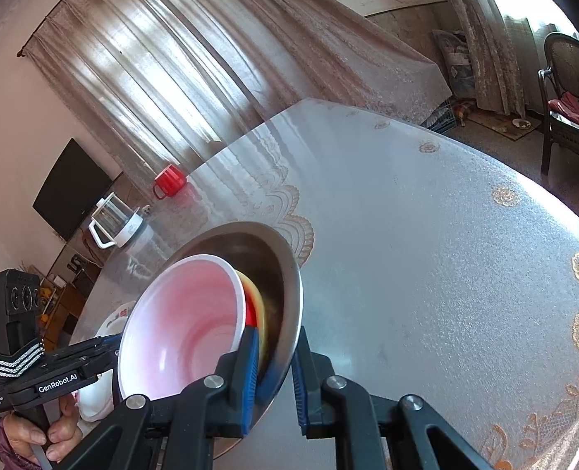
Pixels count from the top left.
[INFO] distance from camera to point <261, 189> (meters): 0.409
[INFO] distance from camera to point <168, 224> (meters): 0.586
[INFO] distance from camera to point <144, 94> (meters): 1.459
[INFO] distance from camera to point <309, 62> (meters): 1.399
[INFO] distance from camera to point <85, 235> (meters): 1.948
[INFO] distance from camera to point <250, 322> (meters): 0.112
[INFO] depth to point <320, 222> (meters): 0.262
